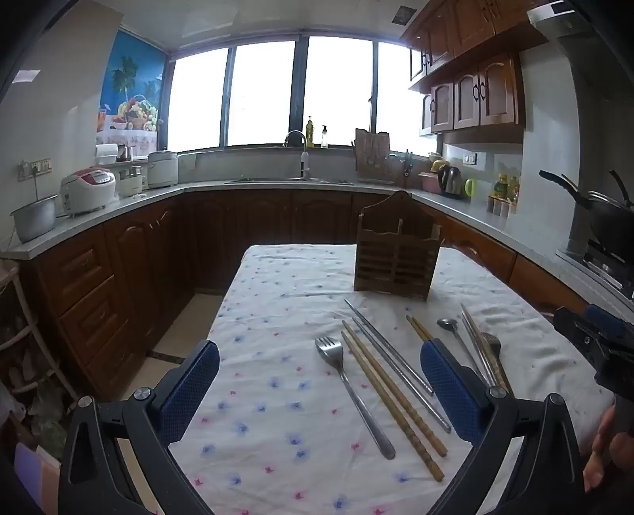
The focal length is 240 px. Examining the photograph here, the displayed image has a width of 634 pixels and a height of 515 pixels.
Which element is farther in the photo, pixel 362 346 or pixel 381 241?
pixel 381 241

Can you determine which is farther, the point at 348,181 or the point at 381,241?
the point at 348,181

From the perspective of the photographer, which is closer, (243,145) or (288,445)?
(288,445)

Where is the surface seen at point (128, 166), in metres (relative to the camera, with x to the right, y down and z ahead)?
(-1.286, -0.709, 1.156)

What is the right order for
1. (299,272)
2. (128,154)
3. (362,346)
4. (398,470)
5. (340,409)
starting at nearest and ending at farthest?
(398,470) → (340,409) → (362,346) → (299,272) → (128,154)

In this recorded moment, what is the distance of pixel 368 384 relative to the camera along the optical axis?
0.271 meters

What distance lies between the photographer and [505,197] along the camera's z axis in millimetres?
1107

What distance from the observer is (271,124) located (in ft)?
5.923

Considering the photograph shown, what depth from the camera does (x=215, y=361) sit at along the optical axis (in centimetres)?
9.9

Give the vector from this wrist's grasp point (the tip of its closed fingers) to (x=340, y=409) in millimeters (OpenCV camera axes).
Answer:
(22, 114, 107)

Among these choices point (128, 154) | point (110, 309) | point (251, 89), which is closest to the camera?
point (110, 309)

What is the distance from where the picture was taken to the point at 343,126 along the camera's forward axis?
6.037 feet

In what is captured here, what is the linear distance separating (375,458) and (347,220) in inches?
55.09

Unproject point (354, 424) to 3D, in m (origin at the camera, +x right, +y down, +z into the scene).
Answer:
(0.035, 0.157, 0.220)

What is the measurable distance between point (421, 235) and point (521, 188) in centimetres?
84.2

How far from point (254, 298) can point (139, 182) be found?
1433 mm

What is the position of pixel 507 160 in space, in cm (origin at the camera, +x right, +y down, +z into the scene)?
(122.5, -73.5, 113.7)

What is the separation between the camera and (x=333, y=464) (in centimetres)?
17.6

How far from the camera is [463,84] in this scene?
101.6 centimetres

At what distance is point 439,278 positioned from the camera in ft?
1.827

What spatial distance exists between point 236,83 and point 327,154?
1.105m

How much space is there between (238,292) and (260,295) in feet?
0.149

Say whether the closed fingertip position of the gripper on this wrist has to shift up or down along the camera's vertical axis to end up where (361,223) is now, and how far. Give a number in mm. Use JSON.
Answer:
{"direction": "up", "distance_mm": 123}

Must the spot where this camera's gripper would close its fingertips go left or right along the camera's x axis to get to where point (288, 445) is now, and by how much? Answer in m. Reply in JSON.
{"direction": "left", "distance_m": 0.031}

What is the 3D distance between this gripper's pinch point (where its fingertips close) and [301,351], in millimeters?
206

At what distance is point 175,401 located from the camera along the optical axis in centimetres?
6.4

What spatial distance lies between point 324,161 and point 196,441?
77.84 inches
